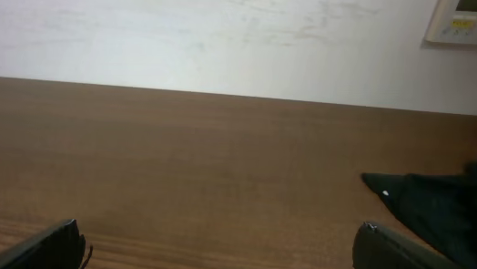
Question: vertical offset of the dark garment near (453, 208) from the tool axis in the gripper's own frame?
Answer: 6.3 inches down

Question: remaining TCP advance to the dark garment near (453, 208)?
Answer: 8.1 inches

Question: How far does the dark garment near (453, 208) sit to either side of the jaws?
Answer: 11.0 inches right

